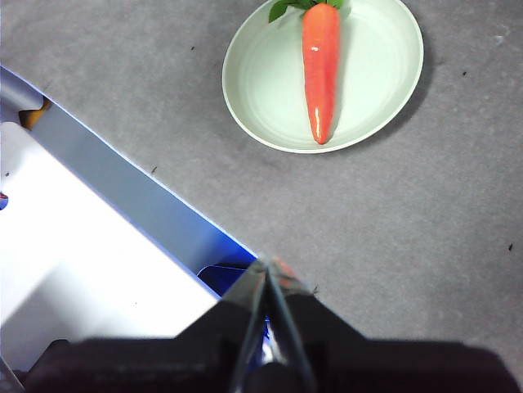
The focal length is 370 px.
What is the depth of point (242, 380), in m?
0.074
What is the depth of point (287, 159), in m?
0.369
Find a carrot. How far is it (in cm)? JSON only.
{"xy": [320, 26], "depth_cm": 35.7}
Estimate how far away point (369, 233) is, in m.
0.327
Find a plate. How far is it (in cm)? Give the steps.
Pixel: (380, 40)
Edge pixels: (222, 76), (418, 76)
Span in pixels = 418 − 222 = 196 px
Real span ≈ 19.3 cm
Depth = focal length × real span / span in pixels = 370 × 19.3 / 196 = 36.4 cm
